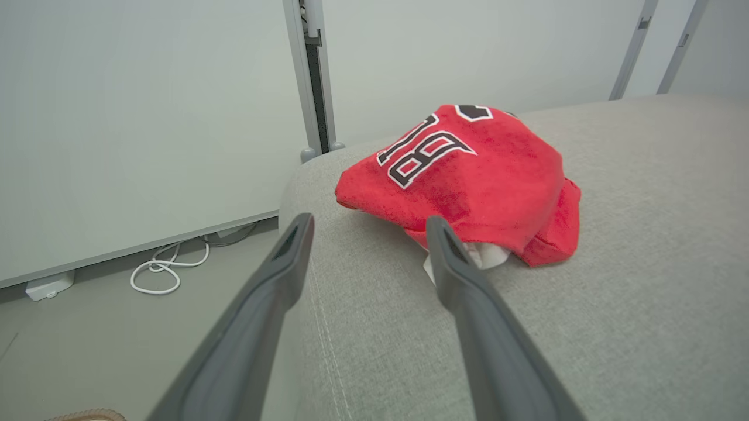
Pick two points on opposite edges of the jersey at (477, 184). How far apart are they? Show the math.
Real span ≈ 17.9 cm
Edges: (381, 150), (579, 221)
Span in pixels = √((579 - 381)² + (221 - 150)²) = 210 px
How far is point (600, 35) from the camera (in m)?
0.83
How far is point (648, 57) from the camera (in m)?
0.89
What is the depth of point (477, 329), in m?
0.07
